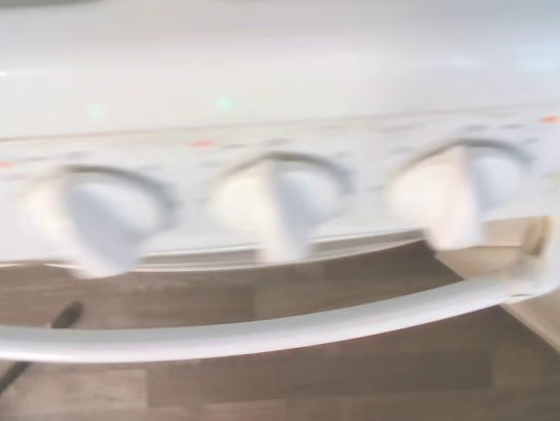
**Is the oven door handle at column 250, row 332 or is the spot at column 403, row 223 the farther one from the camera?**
The oven door handle at column 250, row 332

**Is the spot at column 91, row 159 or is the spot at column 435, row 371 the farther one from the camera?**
The spot at column 435, row 371

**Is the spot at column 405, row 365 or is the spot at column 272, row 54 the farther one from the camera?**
The spot at column 405, row 365

